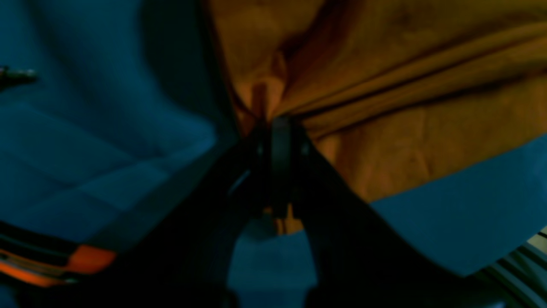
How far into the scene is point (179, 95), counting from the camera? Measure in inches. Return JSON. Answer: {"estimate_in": 4.6}
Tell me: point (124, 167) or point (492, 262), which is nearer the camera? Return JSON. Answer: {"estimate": "point (124, 167)"}
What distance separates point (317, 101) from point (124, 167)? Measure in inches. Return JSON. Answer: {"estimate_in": 4.1}
